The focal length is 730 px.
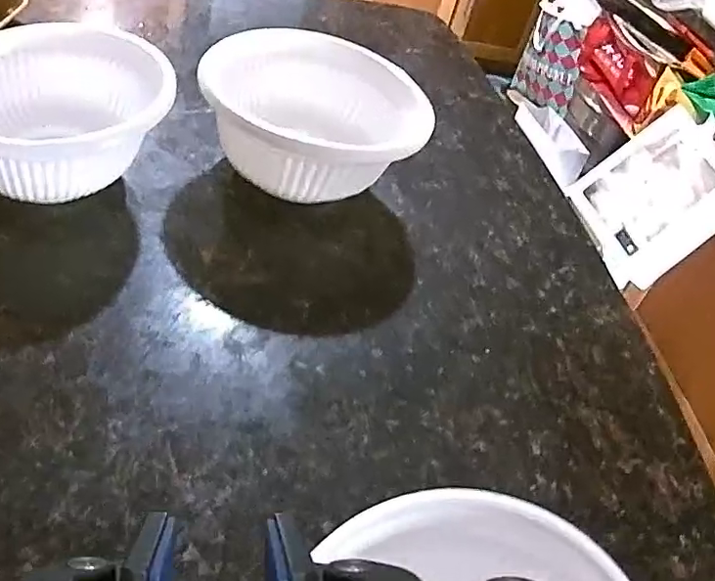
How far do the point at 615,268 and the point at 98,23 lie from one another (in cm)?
132.4

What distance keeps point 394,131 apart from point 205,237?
0.126 meters

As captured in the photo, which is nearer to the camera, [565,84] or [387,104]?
[387,104]

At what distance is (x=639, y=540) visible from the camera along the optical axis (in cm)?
31.3

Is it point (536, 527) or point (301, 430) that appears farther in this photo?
point (301, 430)

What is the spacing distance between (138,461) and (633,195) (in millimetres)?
1524

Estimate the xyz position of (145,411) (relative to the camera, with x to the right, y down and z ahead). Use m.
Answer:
(-0.087, 0.049, 0.289)

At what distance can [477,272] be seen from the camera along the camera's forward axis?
413mm

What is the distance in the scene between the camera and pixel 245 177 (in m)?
0.415

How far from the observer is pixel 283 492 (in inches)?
11.07

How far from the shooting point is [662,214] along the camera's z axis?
1541 millimetres

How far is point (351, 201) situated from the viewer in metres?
0.427

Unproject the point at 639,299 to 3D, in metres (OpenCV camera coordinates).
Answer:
(0.764, 0.011, 1.874)

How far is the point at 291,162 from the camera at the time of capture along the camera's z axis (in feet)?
1.180

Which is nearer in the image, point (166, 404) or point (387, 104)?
point (166, 404)

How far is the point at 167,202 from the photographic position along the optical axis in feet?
1.257

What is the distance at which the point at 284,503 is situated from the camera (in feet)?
0.911

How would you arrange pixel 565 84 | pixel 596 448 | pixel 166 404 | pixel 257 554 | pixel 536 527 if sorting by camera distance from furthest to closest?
1. pixel 565 84
2. pixel 596 448
3. pixel 166 404
4. pixel 257 554
5. pixel 536 527

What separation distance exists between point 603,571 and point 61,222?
0.974 ft

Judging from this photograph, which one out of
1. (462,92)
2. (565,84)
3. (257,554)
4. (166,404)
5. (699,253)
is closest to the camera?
(257,554)

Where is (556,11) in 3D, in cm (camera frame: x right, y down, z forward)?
(73.9, -100.1, 243.8)

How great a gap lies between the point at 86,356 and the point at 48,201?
0.300 ft

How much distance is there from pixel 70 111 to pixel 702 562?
41.6 centimetres
